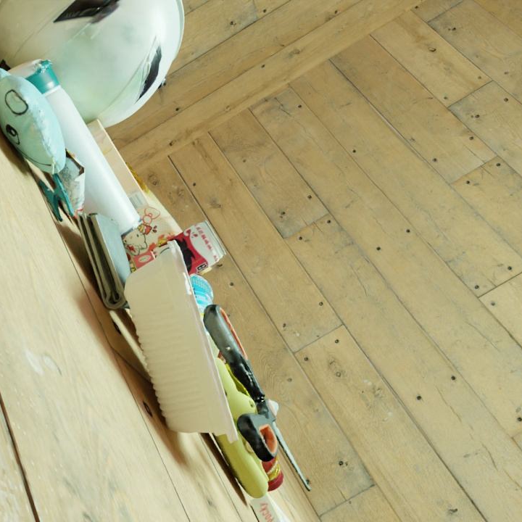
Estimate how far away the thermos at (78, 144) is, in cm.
77.5
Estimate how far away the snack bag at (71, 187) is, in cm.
71.4
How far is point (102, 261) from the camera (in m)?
0.677
